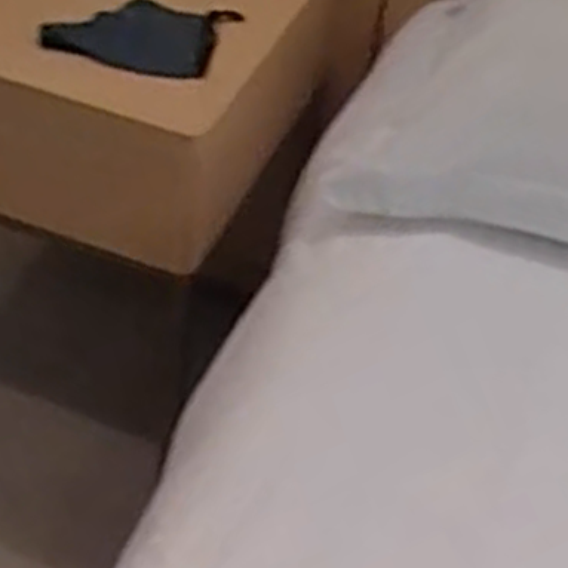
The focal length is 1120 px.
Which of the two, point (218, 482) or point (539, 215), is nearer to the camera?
point (218, 482)

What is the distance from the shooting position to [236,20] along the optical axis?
117.7 centimetres

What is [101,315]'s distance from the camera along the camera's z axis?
1.616 m

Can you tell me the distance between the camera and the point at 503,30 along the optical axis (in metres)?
1.041

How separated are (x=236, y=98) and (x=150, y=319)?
57.8 cm

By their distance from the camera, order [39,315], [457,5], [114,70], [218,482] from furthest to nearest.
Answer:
[39,315] > [457,5] > [114,70] > [218,482]

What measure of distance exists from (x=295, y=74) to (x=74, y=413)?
0.587 m

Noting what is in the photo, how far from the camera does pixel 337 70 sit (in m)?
1.437

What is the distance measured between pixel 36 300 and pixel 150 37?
1.998 ft

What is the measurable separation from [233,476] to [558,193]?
0.380 m

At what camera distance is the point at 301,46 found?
1280 mm

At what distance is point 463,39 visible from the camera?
1.059m

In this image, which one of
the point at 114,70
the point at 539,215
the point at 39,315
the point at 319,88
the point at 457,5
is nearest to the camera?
the point at 539,215

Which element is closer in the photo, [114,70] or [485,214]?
[485,214]

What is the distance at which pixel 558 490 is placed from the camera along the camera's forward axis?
73.2 cm

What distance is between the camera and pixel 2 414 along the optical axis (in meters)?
1.555

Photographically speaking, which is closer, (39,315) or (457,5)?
(457,5)

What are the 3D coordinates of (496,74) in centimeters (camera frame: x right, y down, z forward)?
(19.1, -19.0, 101.6)

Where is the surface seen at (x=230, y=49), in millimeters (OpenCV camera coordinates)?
(-55, -239, 1131)

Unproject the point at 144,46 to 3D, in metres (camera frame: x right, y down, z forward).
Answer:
(-0.140, -0.239, 1.110)

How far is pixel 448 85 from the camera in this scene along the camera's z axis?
3.365ft

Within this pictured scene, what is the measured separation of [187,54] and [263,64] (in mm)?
94

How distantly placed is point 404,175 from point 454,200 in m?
0.049
